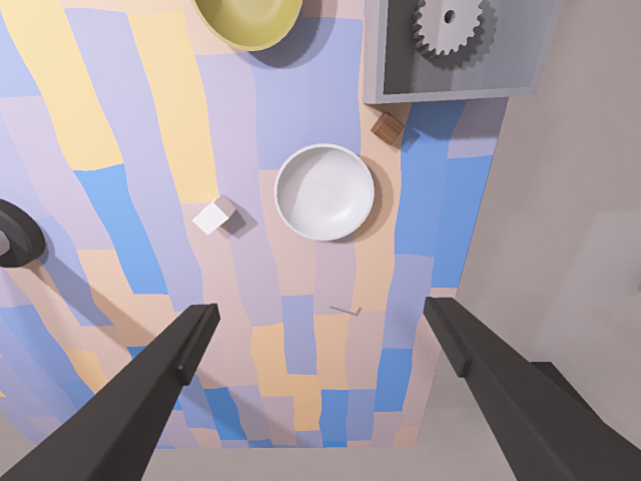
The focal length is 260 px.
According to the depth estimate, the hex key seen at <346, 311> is 0.387 metres from the camera.
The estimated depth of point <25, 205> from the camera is 0.316 metres.
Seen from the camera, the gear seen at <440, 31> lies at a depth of 0.216 metres.
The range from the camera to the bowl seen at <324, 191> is 0.301 metres.
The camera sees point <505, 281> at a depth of 1.378 metres.
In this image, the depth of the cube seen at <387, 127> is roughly 0.254 metres.
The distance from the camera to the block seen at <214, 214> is 0.288 metres.
